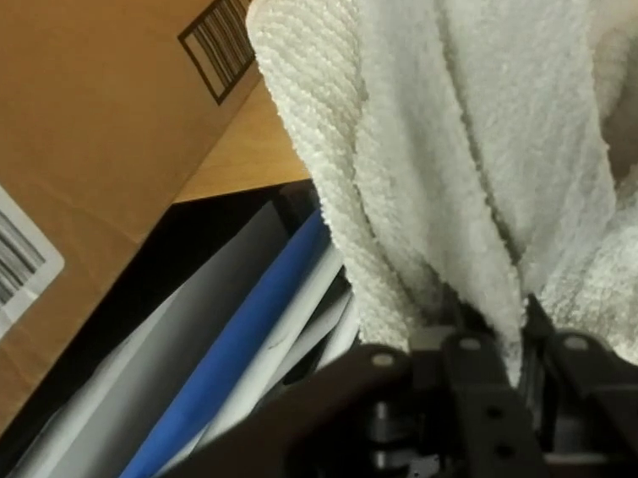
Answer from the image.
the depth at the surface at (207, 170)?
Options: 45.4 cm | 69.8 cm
45.4 cm
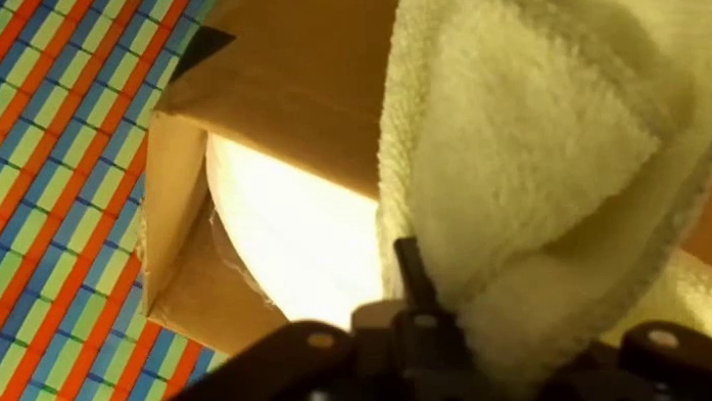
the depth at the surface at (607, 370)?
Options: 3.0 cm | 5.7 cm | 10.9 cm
10.9 cm
